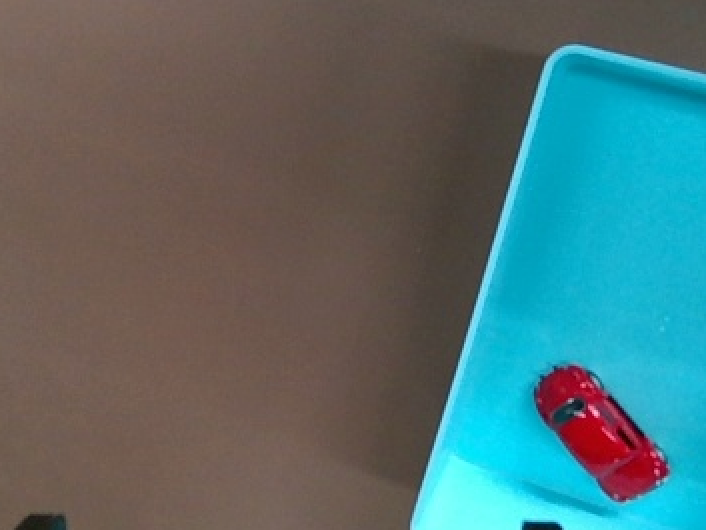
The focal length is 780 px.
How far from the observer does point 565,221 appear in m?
0.489

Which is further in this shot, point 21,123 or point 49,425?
point 49,425

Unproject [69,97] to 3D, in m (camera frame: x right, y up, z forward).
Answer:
(-0.210, 0.124, 0.569)

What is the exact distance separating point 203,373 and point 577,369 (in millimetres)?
284

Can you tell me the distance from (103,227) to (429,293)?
0.254 m

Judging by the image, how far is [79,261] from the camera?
0.607 meters

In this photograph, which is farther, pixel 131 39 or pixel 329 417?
pixel 329 417

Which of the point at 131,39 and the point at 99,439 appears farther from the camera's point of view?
the point at 99,439

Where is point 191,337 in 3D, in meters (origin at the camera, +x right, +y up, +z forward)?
(-0.126, -0.056, 0.602)

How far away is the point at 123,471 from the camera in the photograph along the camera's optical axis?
2.149 feet

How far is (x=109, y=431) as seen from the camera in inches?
25.46

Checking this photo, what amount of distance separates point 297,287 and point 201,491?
0.204 m

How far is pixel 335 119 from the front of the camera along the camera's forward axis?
20.77 inches

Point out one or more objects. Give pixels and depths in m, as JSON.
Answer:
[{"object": "bench", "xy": [107, 135], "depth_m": 0.571}]

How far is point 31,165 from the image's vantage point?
593mm

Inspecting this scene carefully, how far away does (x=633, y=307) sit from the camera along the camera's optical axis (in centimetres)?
49.7

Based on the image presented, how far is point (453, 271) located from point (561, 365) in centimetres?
9.6

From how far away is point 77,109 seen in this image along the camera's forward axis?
1.873 feet
